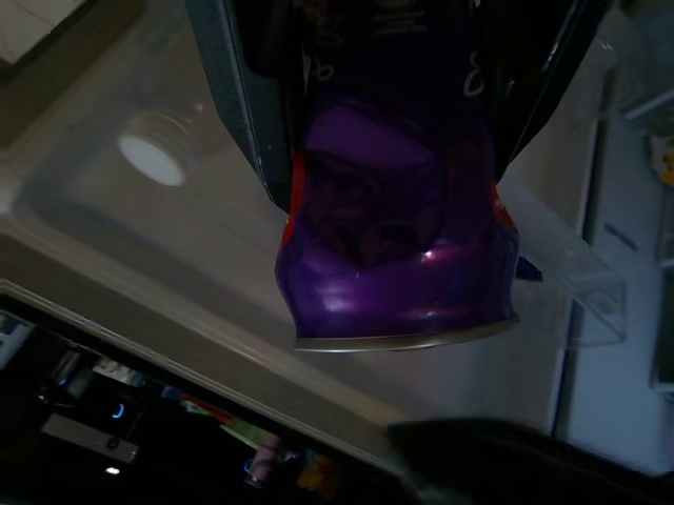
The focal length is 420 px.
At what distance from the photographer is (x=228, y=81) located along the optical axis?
0.220 ft

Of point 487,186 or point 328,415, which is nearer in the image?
point 487,186

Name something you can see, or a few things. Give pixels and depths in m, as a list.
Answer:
- can (399,220): 0.070 m

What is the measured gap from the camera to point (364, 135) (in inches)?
2.84

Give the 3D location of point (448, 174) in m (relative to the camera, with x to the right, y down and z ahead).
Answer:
(0.018, -0.014, 0.070)

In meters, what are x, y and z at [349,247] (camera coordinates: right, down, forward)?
(0.002, -0.002, 0.070)

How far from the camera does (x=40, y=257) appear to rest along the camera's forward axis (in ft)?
0.755

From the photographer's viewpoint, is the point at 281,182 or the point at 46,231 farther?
the point at 46,231

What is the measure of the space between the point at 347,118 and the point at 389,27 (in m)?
0.018

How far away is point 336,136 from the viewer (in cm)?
7.4

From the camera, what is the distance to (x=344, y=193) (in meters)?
0.073

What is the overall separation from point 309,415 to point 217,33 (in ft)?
0.846

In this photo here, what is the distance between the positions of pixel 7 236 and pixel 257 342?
0.152 m

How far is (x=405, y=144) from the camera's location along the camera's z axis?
2.78 inches

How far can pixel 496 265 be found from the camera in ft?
0.232

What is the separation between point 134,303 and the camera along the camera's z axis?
24.8 centimetres

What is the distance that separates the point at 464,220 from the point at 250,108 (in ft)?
0.133
